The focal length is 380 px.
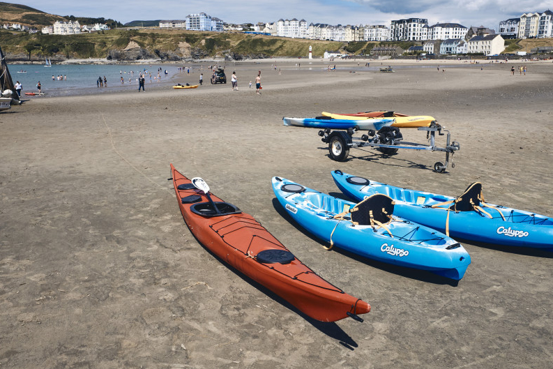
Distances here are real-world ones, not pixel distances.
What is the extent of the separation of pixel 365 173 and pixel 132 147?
31.9ft

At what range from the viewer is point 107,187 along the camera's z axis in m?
11.4

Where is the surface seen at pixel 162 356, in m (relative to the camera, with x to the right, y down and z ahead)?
(-1.52, 2.29, 5.18)

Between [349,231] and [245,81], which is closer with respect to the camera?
[349,231]

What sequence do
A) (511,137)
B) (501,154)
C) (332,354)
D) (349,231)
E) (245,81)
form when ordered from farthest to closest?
(245,81)
(511,137)
(501,154)
(349,231)
(332,354)

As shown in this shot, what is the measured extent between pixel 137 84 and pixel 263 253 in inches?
2137

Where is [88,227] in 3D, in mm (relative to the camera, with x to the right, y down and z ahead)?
(-4322, 990, 8865)

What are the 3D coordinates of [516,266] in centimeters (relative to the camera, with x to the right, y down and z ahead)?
(466, 158, 752)

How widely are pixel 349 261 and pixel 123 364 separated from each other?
14.5 ft

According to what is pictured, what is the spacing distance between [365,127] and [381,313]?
29.5 ft

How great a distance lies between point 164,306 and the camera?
6.24 meters

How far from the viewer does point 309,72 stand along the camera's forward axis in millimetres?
76492

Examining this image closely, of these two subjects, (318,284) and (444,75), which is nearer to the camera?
(318,284)

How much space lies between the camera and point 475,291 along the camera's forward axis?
22.0 feet

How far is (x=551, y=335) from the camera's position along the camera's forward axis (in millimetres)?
5650

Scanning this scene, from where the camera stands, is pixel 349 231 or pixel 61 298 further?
pixel 349 231

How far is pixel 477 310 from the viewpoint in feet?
20.5

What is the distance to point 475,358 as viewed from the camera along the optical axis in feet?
17.1

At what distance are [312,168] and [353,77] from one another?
52126 mm

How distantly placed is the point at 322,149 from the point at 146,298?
1109 centimetres

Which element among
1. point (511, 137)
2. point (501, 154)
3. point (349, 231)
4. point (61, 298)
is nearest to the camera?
point (61, 298)

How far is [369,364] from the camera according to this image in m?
5.11

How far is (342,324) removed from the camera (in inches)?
236
